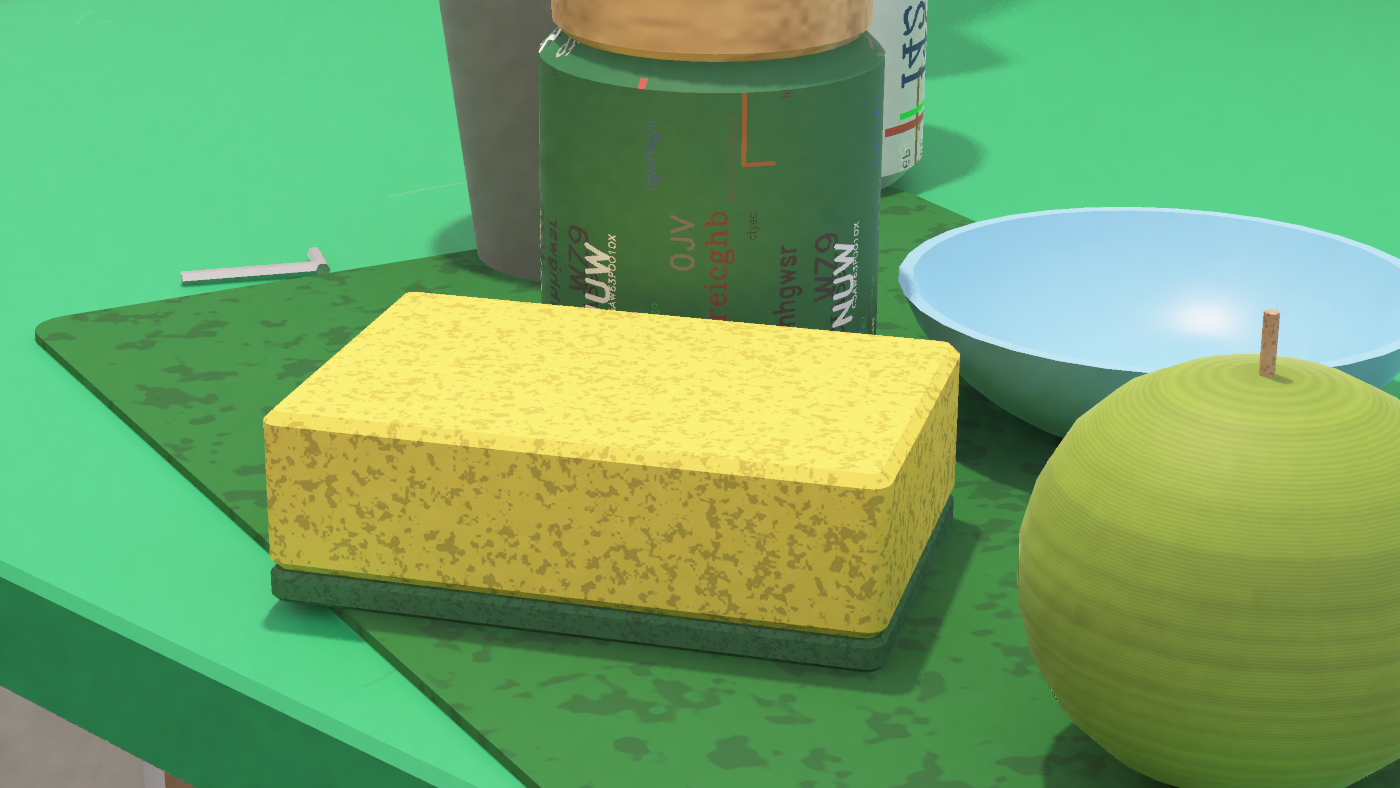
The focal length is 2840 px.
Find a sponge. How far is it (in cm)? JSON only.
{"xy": [619, 478], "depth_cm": 48.9}
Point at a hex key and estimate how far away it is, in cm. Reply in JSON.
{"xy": [258, 271], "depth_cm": 69.7}
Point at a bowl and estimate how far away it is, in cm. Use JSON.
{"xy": [1143, 300], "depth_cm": 64.5}
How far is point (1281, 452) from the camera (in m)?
0.419
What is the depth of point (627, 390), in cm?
51.6
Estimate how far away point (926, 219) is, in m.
0.744
